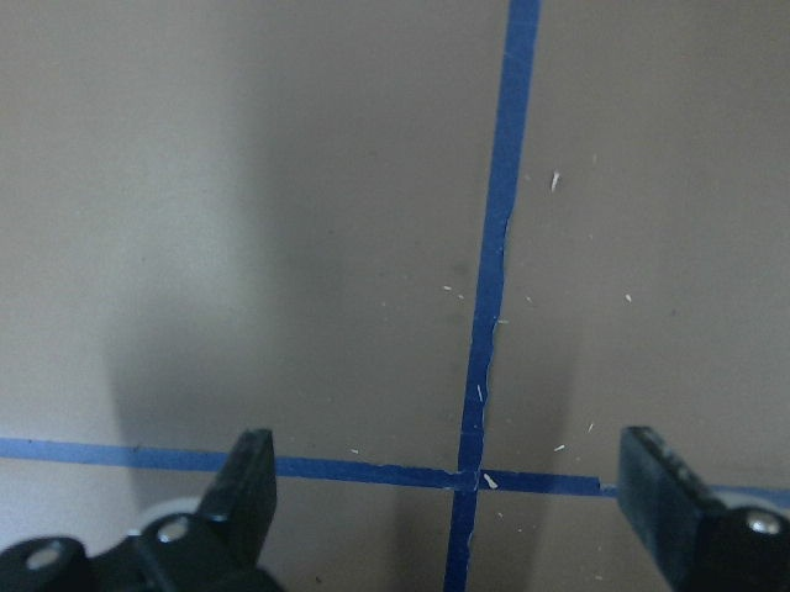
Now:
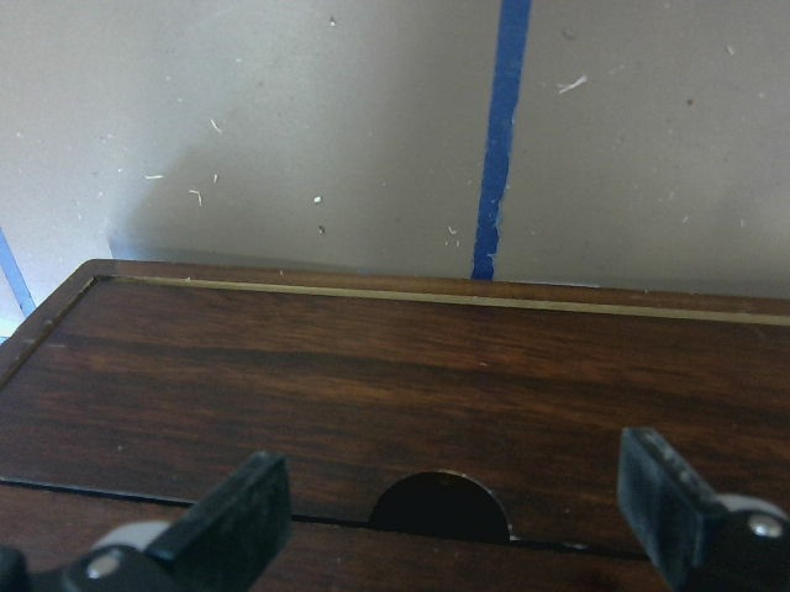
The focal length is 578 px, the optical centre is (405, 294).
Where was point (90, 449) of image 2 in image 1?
out of view
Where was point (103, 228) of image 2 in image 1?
out of view
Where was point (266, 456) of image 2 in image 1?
on the gripper
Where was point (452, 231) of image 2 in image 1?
out of view
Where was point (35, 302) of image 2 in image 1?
out of view
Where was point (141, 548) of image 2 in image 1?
on the gripper
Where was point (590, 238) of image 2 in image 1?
out of view
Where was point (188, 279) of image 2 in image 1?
out of view
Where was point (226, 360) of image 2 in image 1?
out of view
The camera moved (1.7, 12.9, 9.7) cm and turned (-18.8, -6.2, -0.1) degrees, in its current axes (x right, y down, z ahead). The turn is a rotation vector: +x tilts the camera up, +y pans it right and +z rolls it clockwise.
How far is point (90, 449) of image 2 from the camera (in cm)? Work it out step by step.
Same point in image 1: out of view, so can't triangulate
Estimated depth ≈ 18.2 cm
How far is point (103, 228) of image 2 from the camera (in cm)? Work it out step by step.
Same point in image 1: out of view, so can't triangulate
Estimated depth ≈ 26.1 cm
